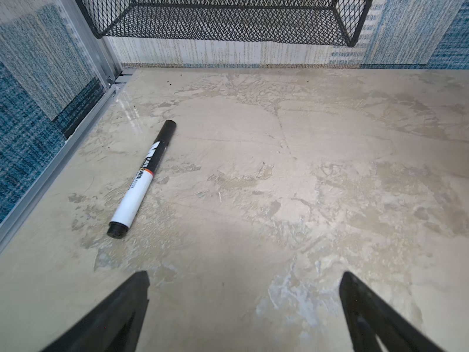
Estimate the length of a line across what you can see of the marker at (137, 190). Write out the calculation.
True span ≈ 14.4 cm
Edges: (113, 237), (173, 121)
Span in the image = √((173 − 113)² + (237 − 121)²) = 131 px
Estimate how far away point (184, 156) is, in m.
0.236
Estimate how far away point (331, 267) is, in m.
0.160
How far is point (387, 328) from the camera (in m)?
0.070
